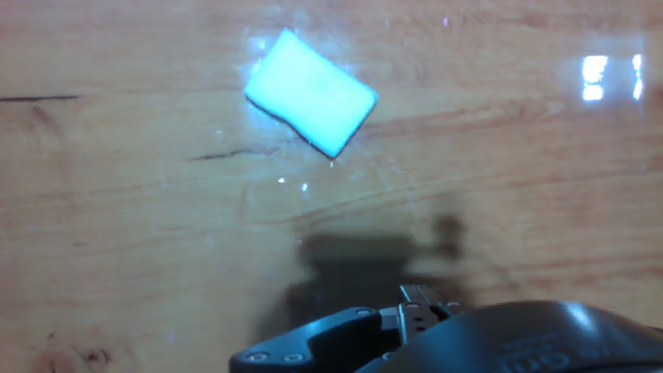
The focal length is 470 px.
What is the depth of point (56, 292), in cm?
41.2
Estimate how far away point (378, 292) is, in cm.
43.4
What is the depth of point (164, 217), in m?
0.41
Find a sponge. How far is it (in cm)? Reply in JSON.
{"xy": [297, 87], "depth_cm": 38.8}
